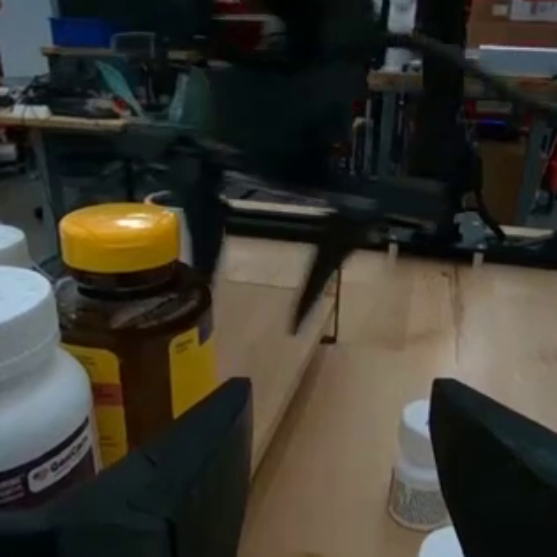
The real width of the yellow cap is roughly 1.7 inches.
When the small white bottle @ 420,513 and the yellow cap are compared by camera distance, the farther is the small white bottle.
